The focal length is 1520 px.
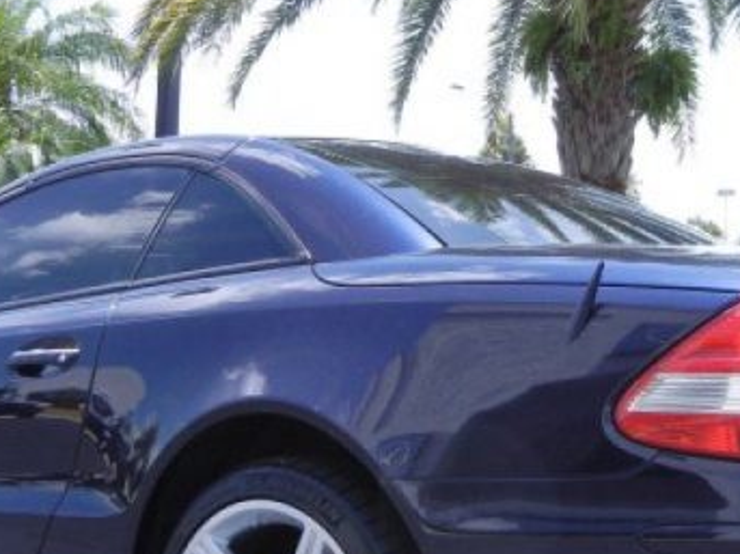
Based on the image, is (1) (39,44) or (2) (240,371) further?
(1) (39,44)

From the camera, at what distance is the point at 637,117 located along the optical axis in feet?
36.2

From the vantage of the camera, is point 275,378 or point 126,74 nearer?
point 275,378

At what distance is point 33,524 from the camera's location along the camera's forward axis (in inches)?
132

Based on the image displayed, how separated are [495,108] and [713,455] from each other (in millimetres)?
10323

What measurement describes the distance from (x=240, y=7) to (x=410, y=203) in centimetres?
774

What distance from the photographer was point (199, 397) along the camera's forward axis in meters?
3.06

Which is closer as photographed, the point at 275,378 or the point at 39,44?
the point at 275,378

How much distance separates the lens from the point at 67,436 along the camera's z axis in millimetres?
3319

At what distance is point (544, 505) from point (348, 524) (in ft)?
1.29

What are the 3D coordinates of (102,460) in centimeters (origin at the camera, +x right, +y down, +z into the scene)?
(-57, 39, 323)

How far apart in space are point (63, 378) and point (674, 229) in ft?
5.19

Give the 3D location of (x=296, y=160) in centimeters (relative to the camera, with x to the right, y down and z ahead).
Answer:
(-17, -27, 346)

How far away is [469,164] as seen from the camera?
156 inches

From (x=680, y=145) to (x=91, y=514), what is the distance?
10434mm

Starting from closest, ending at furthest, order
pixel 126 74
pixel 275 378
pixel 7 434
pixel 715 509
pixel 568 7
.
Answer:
pixel 715 509 → pixel 275 378 → pixel 7 434 → pixel 568 7 → pixel 126 74

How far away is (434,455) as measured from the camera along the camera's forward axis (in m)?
2.68

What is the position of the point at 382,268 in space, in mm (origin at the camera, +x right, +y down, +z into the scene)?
(25, -17, 2986)

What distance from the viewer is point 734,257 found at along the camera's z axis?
2900mm

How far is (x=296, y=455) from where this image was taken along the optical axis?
297 cm

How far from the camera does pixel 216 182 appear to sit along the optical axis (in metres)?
3.53

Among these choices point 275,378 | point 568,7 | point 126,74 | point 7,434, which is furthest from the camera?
point 126,74

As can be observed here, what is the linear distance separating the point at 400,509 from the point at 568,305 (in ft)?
1.55
